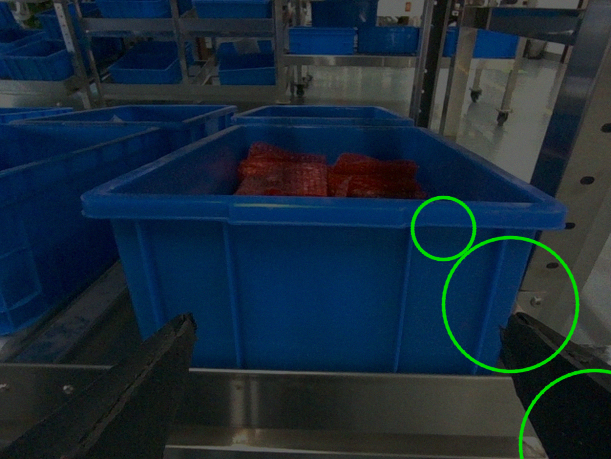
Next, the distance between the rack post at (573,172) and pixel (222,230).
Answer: 0.330 metres
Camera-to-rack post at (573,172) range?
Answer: 0.365 metres
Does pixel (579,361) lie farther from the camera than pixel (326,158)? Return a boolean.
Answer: false
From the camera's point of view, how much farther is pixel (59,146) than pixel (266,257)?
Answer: 0.449 metres
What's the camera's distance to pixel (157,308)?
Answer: 0.320 metres
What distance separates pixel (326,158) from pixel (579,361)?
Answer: 0.623 metres
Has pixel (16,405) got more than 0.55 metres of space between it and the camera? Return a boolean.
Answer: false
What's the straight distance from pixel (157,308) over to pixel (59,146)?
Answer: 0.609 metres
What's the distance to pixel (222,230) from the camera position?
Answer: 0.288 metres
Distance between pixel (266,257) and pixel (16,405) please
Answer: 0.287 metres
